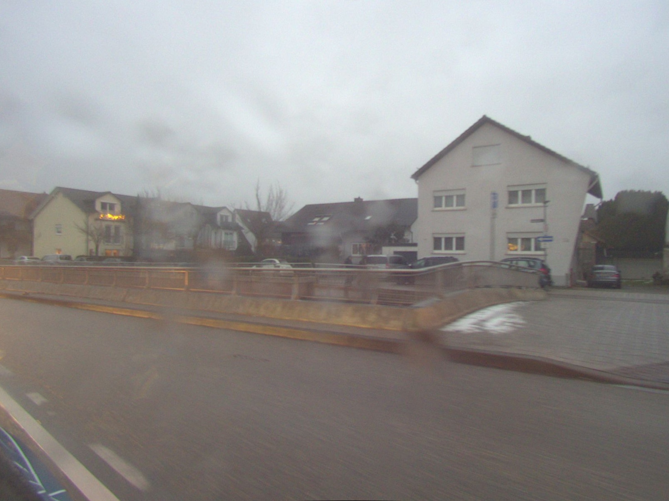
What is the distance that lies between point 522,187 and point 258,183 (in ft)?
52.4

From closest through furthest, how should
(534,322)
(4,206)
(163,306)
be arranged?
1. (534,322)
2. (163,306)
3. (4,206)

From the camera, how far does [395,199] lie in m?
46.5

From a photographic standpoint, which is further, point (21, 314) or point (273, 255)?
point (273, 255)

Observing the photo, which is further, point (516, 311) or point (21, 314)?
point (21, 314)

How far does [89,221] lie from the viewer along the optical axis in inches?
1954

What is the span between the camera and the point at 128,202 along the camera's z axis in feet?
165

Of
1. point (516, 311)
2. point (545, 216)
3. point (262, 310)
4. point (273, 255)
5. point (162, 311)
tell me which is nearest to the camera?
point (516, 311)

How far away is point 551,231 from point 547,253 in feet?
3.70

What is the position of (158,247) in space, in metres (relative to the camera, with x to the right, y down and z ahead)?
(-20.43, -0.37, 49.62)

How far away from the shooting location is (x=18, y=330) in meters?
9.14

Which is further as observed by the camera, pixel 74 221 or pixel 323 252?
pixel 74 221

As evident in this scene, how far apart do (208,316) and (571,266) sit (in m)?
20.7

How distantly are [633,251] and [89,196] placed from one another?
202 feet

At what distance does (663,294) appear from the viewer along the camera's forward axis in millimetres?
18214

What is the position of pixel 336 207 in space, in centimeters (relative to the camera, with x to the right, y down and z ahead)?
(36, -499, 5014)

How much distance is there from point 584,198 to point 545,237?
3.41 metres

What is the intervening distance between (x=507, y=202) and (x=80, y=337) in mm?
23059

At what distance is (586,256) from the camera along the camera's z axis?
1426 inches

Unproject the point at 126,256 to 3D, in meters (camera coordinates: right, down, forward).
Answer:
(-25.97, 0.71, 53.65)

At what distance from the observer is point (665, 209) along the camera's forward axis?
43307 millimetres

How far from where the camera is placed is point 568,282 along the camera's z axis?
2304 cm

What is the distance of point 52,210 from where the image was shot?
5223 centimetres
